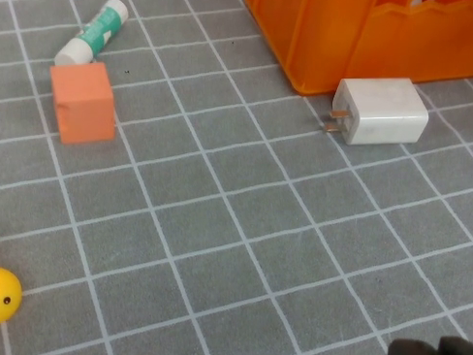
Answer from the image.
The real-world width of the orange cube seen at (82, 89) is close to 0.036 m.
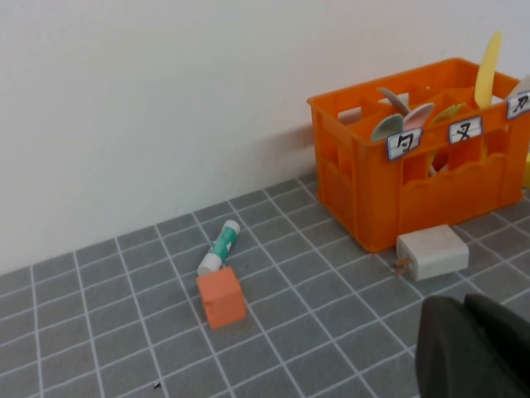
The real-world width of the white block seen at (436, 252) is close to 0.057 m.
